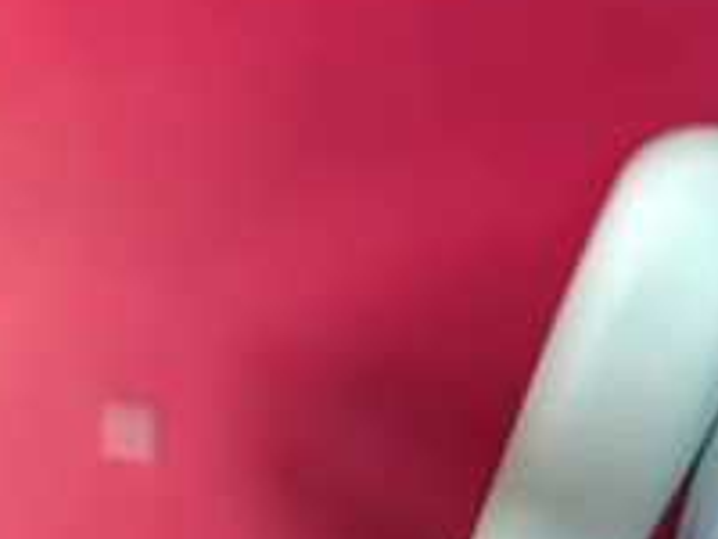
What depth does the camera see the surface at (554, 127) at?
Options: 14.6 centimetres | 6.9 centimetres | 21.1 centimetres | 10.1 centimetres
14.6 centimetres

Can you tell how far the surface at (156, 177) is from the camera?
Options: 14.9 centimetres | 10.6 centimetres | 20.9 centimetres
14.9 centimetres

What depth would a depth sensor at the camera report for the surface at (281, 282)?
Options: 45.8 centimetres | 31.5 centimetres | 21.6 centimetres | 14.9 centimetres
14.9 centimetres

